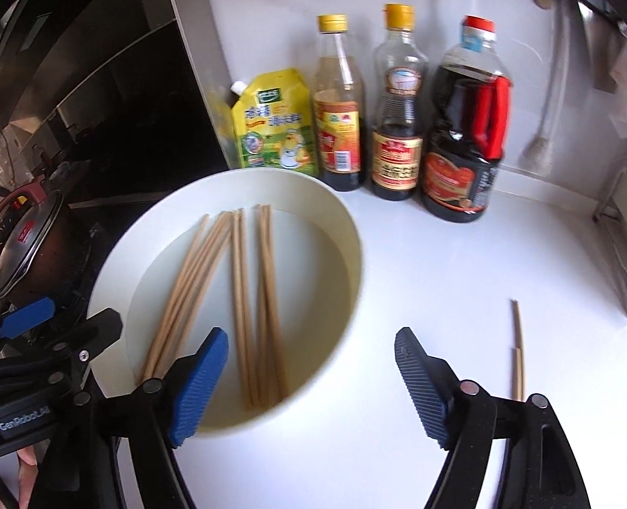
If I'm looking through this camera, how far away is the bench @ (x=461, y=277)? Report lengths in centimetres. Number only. 26.6
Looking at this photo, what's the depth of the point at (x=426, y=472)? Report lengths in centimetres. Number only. 15.1
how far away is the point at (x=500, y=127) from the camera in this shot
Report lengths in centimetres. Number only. 20.1
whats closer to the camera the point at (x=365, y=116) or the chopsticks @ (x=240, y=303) chopsticks @ (x=240, y=303)
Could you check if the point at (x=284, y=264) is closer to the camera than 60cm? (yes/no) yes
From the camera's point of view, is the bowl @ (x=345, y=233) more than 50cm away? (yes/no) no
